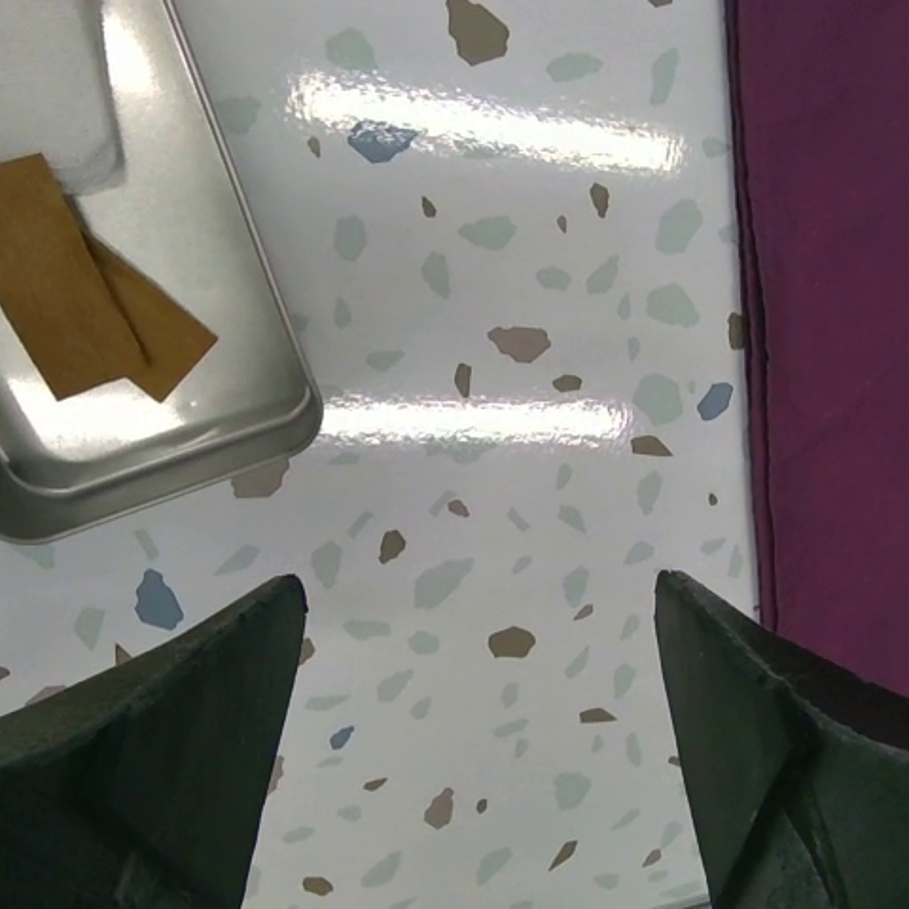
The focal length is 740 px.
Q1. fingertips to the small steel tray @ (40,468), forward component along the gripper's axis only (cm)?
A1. 5.3 centimeters

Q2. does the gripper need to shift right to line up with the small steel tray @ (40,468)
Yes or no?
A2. no

